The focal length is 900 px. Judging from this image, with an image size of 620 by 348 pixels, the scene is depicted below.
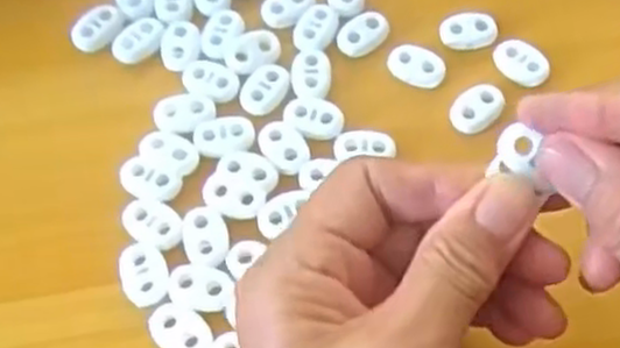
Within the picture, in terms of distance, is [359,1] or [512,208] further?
[359,1]

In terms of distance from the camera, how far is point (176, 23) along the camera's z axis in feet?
1.193

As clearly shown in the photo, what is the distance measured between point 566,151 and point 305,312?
0.081 metres

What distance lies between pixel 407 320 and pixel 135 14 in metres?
0.197

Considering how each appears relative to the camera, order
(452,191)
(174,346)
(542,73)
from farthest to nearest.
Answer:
(542,73)
(174,346)
(452,191)

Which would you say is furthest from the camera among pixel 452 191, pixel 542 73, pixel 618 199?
pixel 542 73

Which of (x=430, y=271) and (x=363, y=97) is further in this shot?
(x=363, y=97)

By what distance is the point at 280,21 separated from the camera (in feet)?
1.185

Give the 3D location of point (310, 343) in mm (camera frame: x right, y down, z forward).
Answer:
(0, 44, 231)

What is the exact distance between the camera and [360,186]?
251 millimetres

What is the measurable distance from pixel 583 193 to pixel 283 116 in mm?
135

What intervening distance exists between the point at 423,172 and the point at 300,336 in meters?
0.058

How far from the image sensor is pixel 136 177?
0.330m

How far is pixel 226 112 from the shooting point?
13.49 inches

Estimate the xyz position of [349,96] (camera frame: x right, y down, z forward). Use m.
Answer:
(0.015, -0.030, 0.344)

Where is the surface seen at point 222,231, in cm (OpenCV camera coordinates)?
(-3.1, 2.0, 31.9)

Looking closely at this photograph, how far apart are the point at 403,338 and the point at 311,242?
0.121ft

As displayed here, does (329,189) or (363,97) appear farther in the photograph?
(363,97)

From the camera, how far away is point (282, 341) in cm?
23.3

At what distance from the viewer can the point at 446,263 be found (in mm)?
236

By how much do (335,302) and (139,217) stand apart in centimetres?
10.9

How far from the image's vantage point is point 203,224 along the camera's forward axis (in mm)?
320

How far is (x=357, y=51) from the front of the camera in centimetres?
35.3
